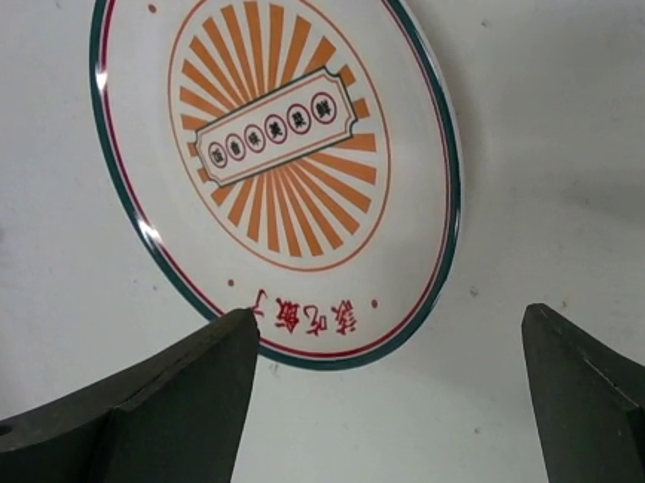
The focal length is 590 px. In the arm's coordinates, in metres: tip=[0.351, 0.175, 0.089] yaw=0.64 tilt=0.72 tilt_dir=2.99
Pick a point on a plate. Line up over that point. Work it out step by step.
Plate: at (277, 127)
Spot straight below the gripper: (490, 241)
Gap right in the picture ~ -0.085 m
Gap up in the picture ~ 0.032 m
Picture right, in the arm's axes = (cos(yaw), sin(yaw)) = (cos(0.64), sin(0.64)) = (0.802, 0.597)
Picture up, in the arm's axes = (-sin(yaw), cos(yaw)) = (-0.597, 0.802)
Move = gap right * picture right + gap up * picture up = -0.085 * (0.802, 0.597) + 0.032 * (-0.597, 0.802) = (-0.087, -0.025) m
Goal = tip + move = (0.351, 0.175) + (-0.087, -0.025) = (0.264, 0.150) m
Distance to move = sqrt((-0.087)**2 + (-0.025)**2) = 0.091 m
Already lined up (within 0.02 m)? 0.091 >= 0.02, so no
